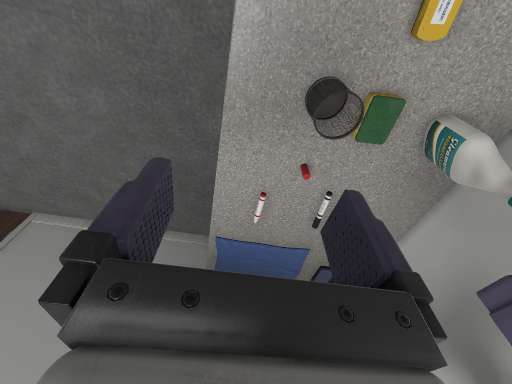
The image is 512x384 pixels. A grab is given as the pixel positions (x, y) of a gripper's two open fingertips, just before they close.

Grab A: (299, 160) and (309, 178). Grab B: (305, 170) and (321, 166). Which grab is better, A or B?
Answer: A

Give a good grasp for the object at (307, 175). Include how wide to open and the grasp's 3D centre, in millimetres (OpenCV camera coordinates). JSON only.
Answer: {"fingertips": [[297, 171], [313, 166]], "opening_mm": 38, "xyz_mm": [119, -56, 536]}

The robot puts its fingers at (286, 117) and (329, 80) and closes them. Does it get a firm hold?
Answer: No

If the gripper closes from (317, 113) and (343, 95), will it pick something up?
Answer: No

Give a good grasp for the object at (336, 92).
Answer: [[312, 127], [357, 91]]

